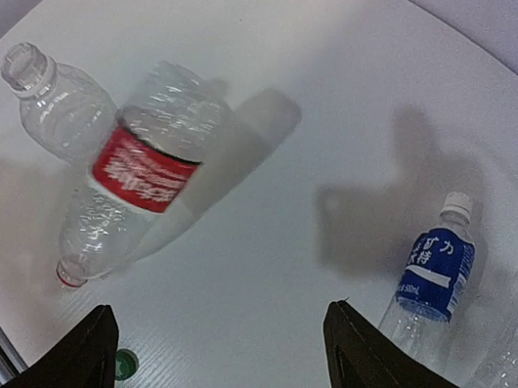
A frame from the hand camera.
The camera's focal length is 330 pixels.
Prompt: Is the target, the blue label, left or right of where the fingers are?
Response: right

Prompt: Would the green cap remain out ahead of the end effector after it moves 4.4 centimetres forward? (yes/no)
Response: yes

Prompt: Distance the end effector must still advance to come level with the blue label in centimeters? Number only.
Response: 9.3

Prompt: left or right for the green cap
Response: left

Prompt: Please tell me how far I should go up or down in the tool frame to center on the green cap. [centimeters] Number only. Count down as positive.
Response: 20.7

